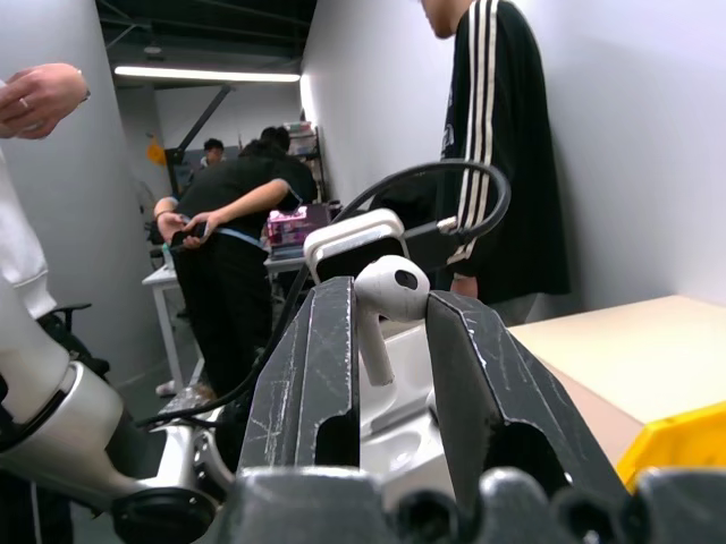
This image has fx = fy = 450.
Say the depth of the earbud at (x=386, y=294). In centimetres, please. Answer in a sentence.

Looking through the camera, the earbud at (x=386, y=294) is about 10.3 centimetres away.

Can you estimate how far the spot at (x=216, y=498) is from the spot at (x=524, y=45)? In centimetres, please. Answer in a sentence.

Measured point to point, the spot at (x=524, y=45) and the spot at (x=216, y=498) are 110.5 centimetres apart.

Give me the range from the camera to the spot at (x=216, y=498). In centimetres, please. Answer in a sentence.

From the viewpoint of this photo, the spot at (x=216, y=498) is 30.8 centimetres away.

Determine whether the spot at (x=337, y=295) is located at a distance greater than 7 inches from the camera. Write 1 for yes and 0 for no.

0

